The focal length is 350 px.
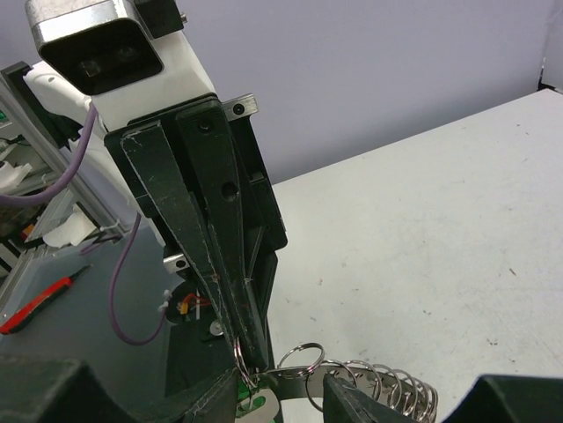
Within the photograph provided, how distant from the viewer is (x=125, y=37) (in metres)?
0.14

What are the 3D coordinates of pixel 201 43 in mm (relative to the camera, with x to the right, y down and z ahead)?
(-145, -306, 632)

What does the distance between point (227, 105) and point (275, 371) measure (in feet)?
0.42

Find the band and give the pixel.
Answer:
(299, 374)

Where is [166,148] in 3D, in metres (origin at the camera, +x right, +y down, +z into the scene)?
(-0.050, -0.027, 0.154)

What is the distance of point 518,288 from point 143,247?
673 mm

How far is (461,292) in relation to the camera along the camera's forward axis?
44.9 centimetres

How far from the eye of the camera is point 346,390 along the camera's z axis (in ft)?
0.33

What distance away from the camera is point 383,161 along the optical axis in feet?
2.31

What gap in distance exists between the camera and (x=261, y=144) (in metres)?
0.78

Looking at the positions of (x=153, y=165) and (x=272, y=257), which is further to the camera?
(x=272, y=257)

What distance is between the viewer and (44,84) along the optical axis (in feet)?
1.20

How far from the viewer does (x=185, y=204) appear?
155 mm

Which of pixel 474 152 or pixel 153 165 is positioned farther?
pixel 474 152

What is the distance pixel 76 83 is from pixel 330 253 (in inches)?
18.71

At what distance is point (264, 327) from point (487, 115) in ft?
2.45

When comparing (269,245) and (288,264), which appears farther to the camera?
(288,264)

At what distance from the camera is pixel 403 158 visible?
693 millimetres
